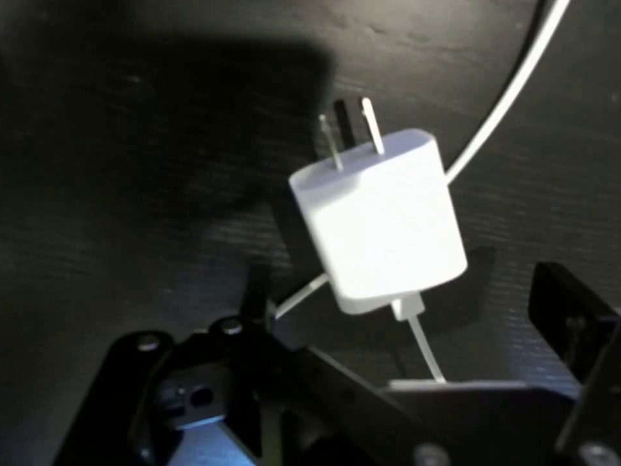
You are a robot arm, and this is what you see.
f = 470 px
Estimate the true distance between the spot at pixel [72, 299] and the spot at pixel [471, 195]. Give it in m. Roughly is fine.
0.14 m.
What's the camera depth reading for the spot at pixel [88, 381] in m? Roughly is fine.
0.17 m.
I want to know how far the spot at pixel [72, 299] is from the camera. Give it in m. Roughly is fine.
0.16 m.
